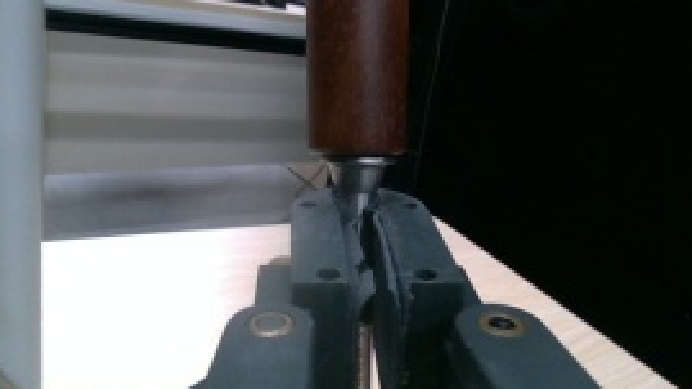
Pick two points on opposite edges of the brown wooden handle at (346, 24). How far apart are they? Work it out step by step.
Real size ≈ 1.9 cm
Edge pixels: (307, 24), (407, 24)
Size in pixels = 407 − 307 = 100 px
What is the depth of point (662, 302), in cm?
110.7
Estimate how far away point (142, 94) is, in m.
1.511
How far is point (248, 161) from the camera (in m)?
1.833
